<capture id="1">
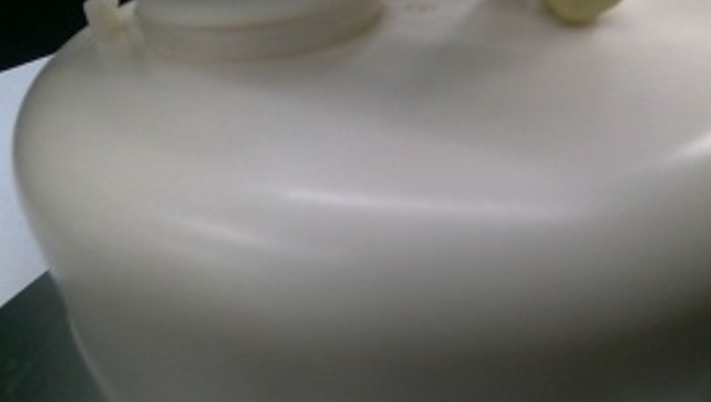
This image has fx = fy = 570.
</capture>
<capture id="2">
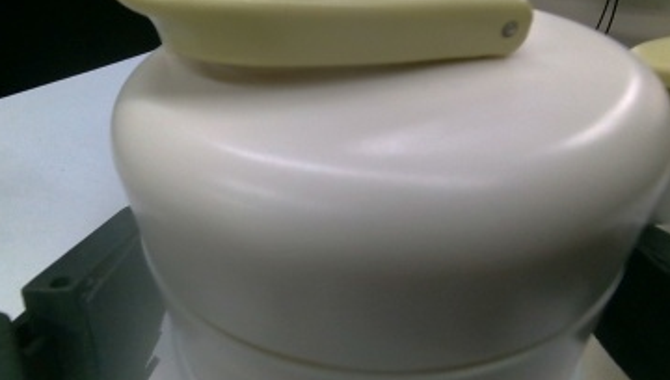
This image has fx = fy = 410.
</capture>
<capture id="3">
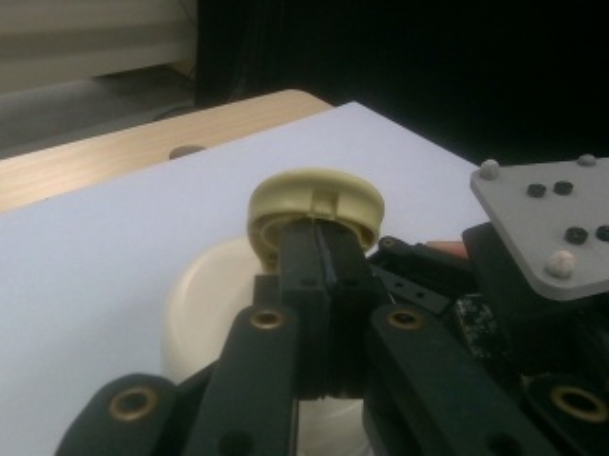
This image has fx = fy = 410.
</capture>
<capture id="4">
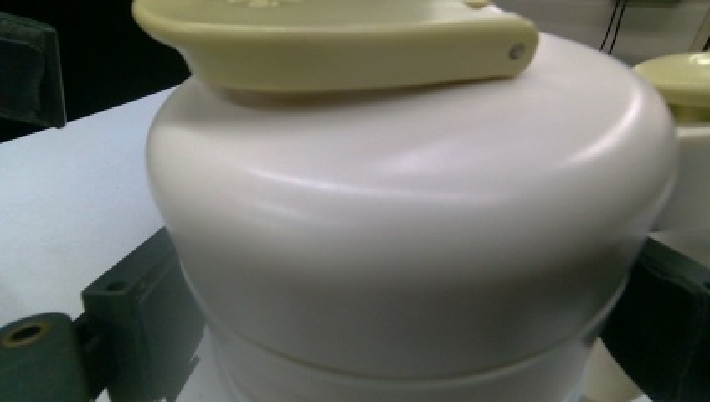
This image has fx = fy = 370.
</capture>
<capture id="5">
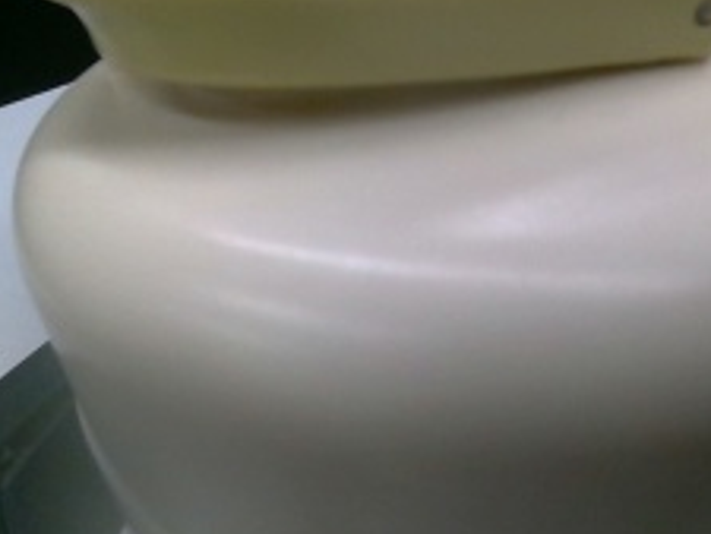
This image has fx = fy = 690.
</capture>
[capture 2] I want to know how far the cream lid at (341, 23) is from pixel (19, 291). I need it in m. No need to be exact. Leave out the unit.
0.19
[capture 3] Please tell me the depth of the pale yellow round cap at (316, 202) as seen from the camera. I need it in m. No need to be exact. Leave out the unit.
0.10
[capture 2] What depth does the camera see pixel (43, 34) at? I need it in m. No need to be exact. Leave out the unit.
0.67
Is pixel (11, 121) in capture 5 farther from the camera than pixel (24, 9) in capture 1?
No.
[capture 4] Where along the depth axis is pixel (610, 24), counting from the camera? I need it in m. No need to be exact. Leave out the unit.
1.08
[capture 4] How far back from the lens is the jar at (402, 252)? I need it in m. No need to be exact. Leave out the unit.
0.04
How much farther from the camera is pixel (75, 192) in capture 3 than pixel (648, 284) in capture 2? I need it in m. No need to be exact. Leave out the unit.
0.25
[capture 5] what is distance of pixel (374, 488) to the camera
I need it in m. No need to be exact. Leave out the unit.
0.05
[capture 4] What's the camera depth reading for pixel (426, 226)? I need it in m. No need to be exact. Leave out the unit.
0.05
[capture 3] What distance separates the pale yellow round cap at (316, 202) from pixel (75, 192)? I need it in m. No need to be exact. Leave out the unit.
0.28
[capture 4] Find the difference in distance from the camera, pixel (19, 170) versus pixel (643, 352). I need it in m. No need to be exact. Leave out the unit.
0.21
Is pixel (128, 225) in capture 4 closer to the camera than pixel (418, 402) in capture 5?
No.
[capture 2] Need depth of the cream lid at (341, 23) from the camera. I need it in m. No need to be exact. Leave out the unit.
0.05
